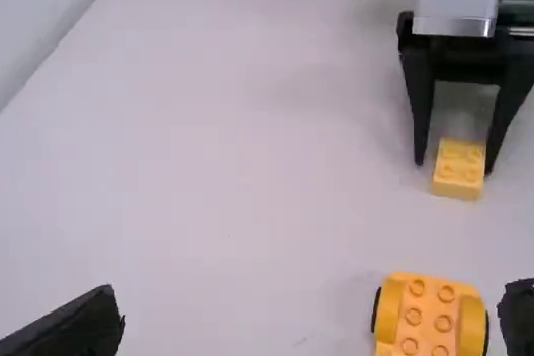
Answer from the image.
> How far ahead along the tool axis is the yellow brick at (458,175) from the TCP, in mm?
163
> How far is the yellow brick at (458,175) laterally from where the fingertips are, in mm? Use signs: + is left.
-99
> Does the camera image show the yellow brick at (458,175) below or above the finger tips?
above
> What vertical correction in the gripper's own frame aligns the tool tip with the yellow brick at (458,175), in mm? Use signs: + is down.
50
